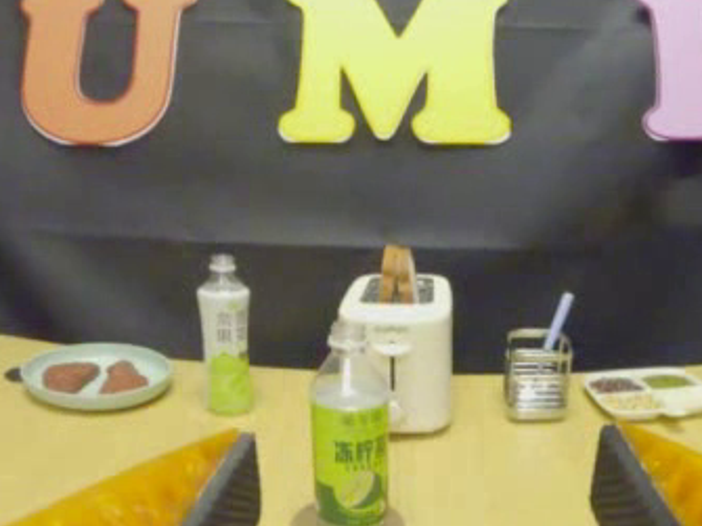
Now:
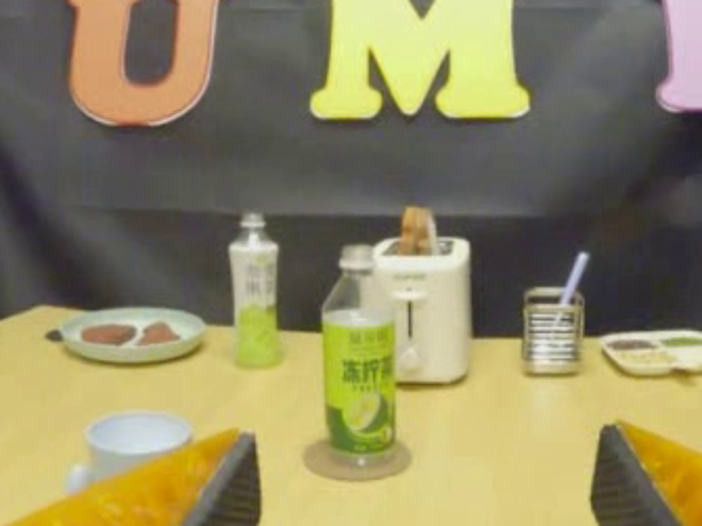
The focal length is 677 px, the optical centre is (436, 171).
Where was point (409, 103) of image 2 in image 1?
[384, 127]
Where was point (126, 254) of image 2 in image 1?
[86, 283]
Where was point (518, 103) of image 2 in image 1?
[498, 129]
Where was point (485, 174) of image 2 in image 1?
[462, 204]
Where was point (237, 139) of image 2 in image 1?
[201, 161]
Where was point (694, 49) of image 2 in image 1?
[683, 75]
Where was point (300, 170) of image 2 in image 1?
[268, 196]
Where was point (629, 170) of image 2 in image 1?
[612, 201]
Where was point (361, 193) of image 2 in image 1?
[333, 222]
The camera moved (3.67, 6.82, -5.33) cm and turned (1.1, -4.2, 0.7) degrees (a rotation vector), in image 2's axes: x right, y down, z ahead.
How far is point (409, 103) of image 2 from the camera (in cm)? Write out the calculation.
Match in image 1: (384, 127)
Lens distortion: too large to triangulate
Depth by eye ≈ 106.8 cm
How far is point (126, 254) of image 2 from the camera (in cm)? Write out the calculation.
Match in image 1: (86, 283)
Lens distortion: too large to triangulate
Depth by eye ≈ 104.8 cm
